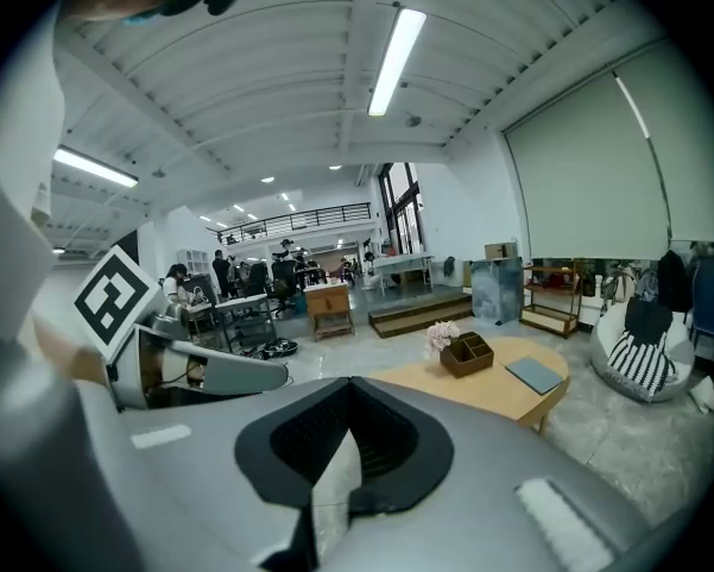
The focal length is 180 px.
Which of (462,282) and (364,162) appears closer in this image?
(364,162)

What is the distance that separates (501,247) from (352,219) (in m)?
3.643

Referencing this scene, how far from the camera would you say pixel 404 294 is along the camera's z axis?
320.6cm

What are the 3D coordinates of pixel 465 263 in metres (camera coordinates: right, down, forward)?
(1.860, -0.394, 2.836)

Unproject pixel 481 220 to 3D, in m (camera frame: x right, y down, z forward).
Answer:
(1.866, -0.982, 2.317)

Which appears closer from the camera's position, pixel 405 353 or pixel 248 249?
pixel 405 353

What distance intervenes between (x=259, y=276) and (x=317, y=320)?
1.498 metres

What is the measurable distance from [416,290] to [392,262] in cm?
70.8

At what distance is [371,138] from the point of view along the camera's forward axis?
222.9 cm

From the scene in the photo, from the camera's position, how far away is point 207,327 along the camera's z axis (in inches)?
95.81

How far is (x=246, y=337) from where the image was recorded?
92.96 inches

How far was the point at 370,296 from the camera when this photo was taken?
352.6 centimetres

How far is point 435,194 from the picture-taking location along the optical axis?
10.678ft

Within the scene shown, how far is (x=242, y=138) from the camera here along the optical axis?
1.636 meters

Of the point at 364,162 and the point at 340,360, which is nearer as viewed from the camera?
the point at 340,360

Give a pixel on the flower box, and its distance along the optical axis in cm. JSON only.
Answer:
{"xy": [466, 352], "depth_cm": 70.2}

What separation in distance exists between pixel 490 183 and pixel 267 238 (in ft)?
15.928

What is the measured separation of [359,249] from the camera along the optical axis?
4.892 metres
